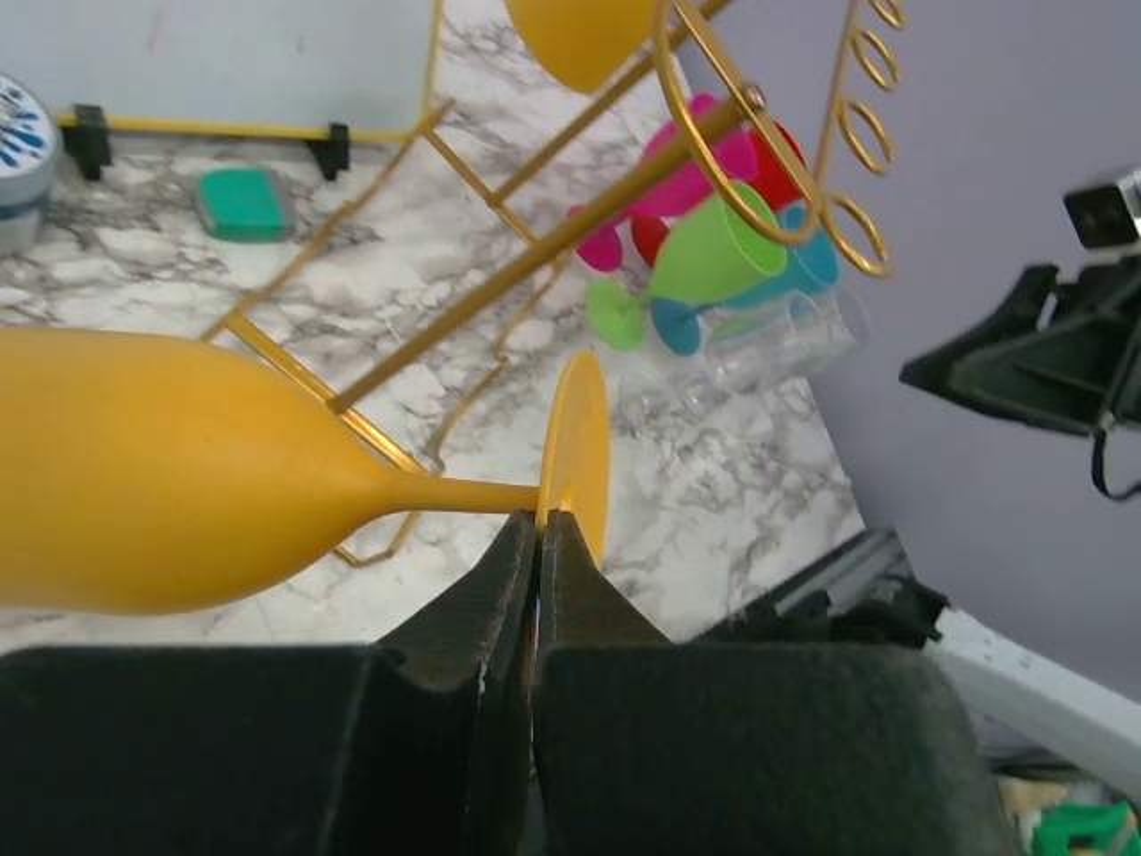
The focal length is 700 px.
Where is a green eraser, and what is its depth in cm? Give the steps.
Location: (243, 204)
Opposite edges: (197, 205), (291, 205)
Apparent span = 291 - 197 = 94 px
Real span: about 5.6 cm
Depth = focal length * real span / apparent span = 700 * 5.6 / 94 = 41.7 cm
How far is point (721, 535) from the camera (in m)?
0.678
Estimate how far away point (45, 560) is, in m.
0.150
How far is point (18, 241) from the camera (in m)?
0.357
